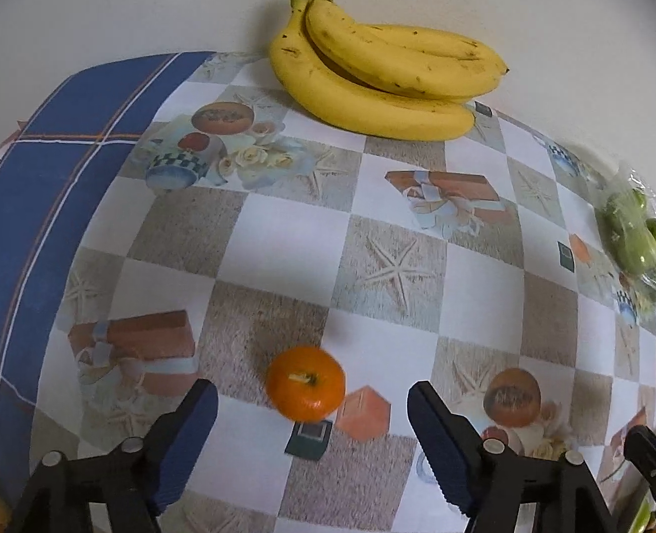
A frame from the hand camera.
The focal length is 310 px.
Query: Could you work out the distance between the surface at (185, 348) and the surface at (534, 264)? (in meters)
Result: About 0.249 meters, straight-line.
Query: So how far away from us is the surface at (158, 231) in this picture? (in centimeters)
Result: Depth: 17.8 centimeters.
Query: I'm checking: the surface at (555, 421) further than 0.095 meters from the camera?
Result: yep
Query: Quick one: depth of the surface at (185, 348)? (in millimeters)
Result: Its depth is about 153 millimeters.
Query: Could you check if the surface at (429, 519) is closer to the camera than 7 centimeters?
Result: nope
